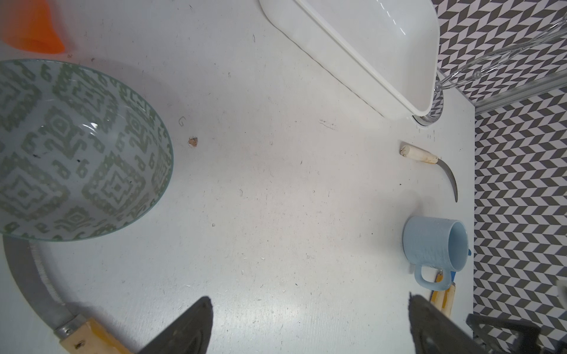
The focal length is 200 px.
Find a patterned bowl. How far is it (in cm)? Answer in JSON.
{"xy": [77, 147], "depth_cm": 17.1}
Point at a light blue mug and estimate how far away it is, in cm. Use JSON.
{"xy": [435, 245], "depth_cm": 37.7}
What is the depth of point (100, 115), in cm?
17.4
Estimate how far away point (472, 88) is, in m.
0.625
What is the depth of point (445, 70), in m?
0.577
